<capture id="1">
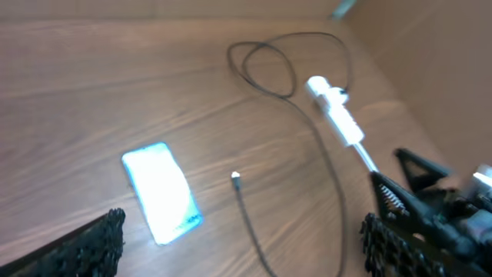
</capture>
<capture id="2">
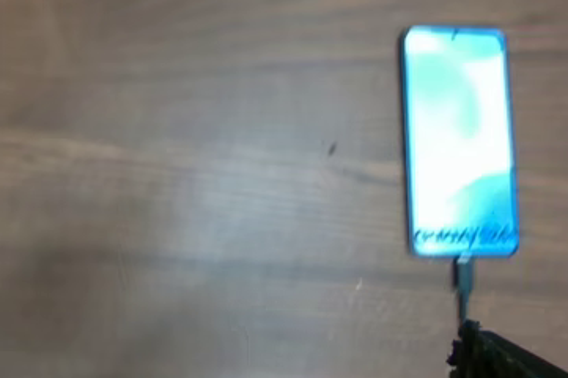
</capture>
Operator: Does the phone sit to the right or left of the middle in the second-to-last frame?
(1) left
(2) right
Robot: (1) left
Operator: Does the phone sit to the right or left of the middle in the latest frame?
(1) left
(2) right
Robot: (2) right
